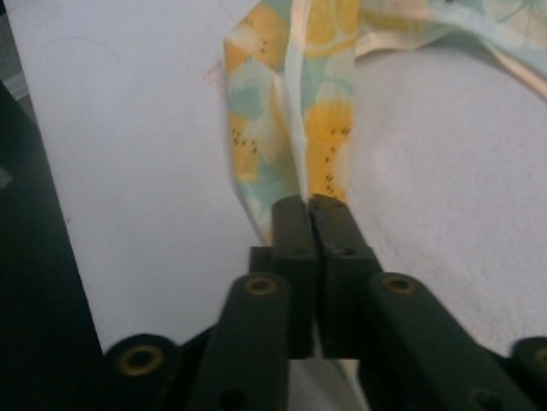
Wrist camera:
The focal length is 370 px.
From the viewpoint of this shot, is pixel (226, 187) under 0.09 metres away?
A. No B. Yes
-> A.
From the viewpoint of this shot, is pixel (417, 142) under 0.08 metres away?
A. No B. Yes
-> A.
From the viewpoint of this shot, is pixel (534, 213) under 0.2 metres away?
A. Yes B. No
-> A.
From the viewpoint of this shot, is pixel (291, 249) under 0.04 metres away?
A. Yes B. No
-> B.
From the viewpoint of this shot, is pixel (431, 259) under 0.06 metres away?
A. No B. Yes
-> A.
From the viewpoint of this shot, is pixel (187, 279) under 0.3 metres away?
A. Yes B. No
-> A.
